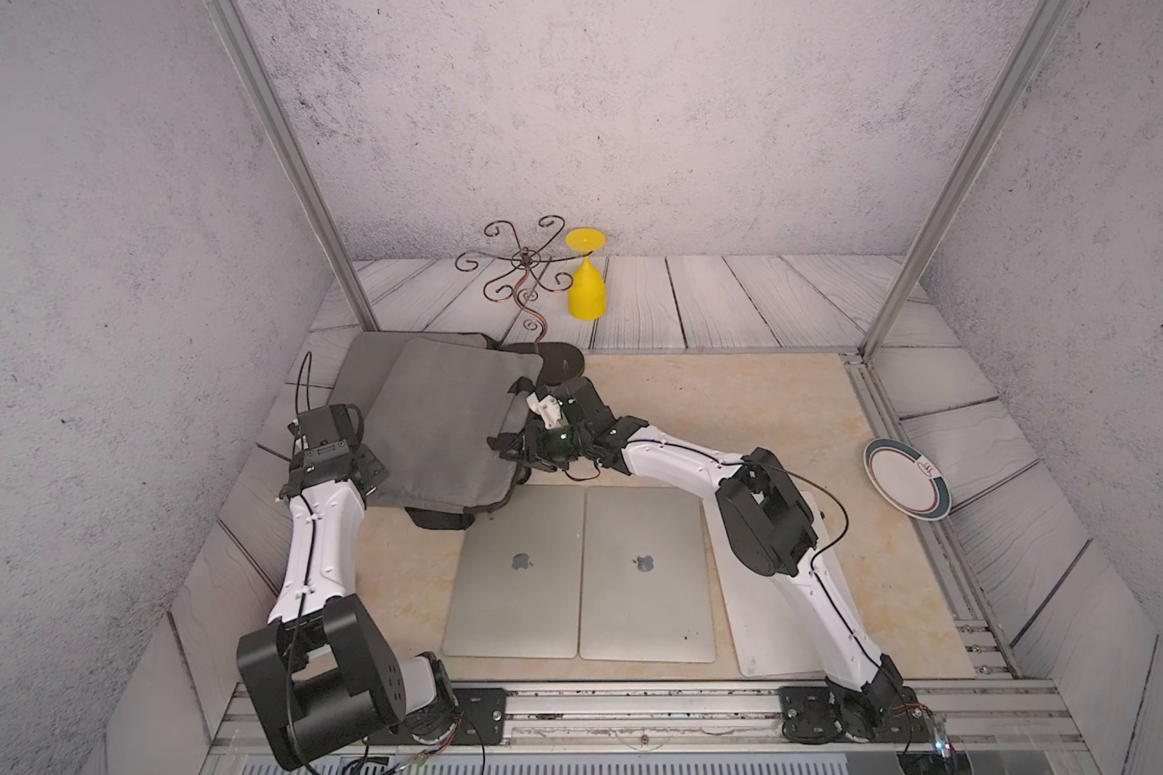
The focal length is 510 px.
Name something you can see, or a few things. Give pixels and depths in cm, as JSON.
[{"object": "white plate green red rim", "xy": [907, 479], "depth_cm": 102.2}, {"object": "yellow plastic goblet", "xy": [586, 288], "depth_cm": 101.0}]
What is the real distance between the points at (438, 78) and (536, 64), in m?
0.161
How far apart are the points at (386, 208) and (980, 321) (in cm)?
112.0
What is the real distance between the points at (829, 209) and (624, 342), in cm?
51.9
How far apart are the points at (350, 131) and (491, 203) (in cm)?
26.0
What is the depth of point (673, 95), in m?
0.850
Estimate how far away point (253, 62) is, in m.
0.784
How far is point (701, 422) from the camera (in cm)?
111.8
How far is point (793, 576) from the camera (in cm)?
60.3
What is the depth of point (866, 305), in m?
1.180
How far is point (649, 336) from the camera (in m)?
1.243
